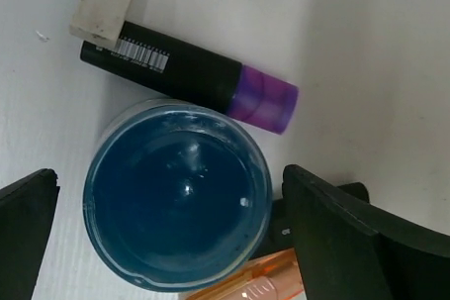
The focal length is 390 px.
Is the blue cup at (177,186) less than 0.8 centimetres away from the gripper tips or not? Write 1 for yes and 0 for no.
0
